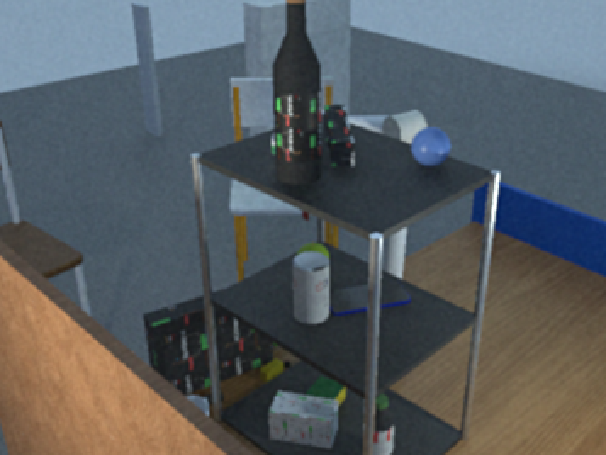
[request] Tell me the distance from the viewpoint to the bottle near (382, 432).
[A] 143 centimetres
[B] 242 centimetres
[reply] [A]
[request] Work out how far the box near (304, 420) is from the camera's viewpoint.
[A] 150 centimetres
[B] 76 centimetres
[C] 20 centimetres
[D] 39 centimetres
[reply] [A]
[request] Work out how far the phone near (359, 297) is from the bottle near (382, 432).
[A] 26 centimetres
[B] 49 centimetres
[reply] [A]
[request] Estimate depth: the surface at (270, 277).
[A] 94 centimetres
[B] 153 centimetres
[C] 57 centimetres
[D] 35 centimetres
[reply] [B]
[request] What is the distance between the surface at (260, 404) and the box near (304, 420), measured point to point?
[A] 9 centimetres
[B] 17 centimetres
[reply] [B]
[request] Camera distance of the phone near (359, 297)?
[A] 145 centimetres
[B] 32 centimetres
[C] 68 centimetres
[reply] [A]
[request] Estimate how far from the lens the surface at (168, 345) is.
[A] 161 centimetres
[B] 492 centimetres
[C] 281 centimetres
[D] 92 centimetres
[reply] [A]
